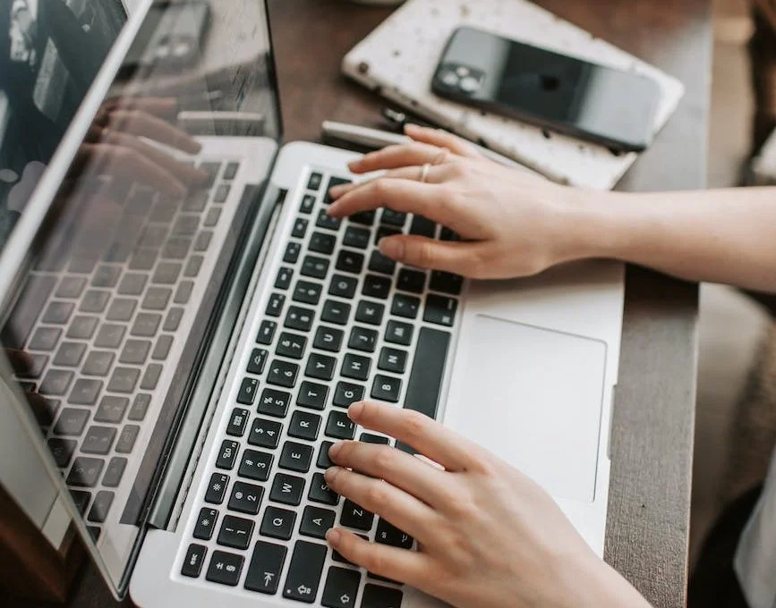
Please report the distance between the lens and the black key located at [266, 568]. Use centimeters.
56.2 centimeters

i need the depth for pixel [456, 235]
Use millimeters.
677 millimeters

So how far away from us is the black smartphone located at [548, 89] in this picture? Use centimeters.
73.1 centimeters

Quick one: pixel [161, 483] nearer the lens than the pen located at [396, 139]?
Yes

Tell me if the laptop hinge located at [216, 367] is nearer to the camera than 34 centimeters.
No

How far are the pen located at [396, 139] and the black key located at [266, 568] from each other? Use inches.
11.4 inches

